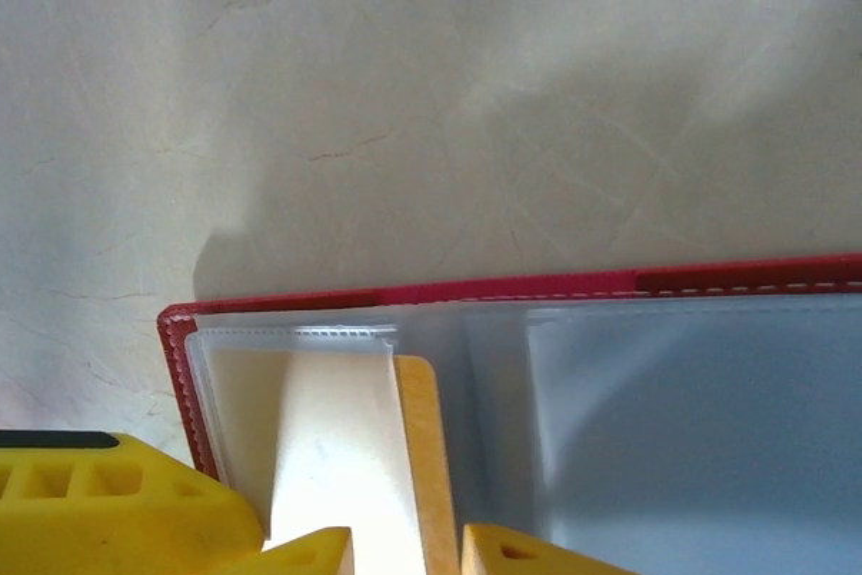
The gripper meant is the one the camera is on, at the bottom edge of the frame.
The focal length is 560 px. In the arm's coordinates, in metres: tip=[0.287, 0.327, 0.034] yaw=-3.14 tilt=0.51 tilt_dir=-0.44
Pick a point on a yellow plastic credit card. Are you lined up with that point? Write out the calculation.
Yellow plastic credit card: at (432, 494)
Spot straight below the gripper: (424, 536)
Offset right in the image ≈ 0.002 m
Offset up in the image ≈ 0.009 m
Image right, in the arm's axes = (cos(yaw), sin(yaw)) = (cos(-3.14), sin(-3.14)) = (-1.000, -0.002)
Image up, in the arm's axes = (-sin(yaw), cos(yaw)) = (0.002, -1.000)
Move = offset right · image right + offset up · image up = 0.002 · (-1.000, -0.002) + 0.009 · (0.002, -1.000) = (-0.002, -0.009) m
Goal = tip + move = (0.287, 0.327) + (-0.002, -0.009) = (0.285, 0.318) m
Distance to move = √((-0.002)² + (-0.009)²) = 0.009 m
Lined up (within 0.02 m)? 0.009 < 0.02, so yes
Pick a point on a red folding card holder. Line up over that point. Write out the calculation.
Red folding card holder: at (521, 288)
Spot straight below the gripper: (424, 536)
Offset right in the image ≈ 0.012 m
Offset up in the image ≈ 0.043 m
Image right, in the arm's axes = (cos(yaw), sin(yaw)) = (cos(-3.14), sin(-3.14)) = (-1.000, -0.002)
Image up, in the arm's axes = (-sin(yaw), cos(yaw)) = (0.002, -1.000)
Move = offset right · image right + offset up · image up = 0.012 · (-1.000, -0.002) + 0.043 · (0.002, -1.000) = (-0.012, -0.043) m
Goal = tip + move = (0.287, 0.327) + (-0.012, -0.043) = (0.275, 0.284) m
Distance to move = √((-0.012)² + (-0.043)²) = 0.045 m
Already lined up (within 0.02 m)? 0.045 ≥ 0.02, so no
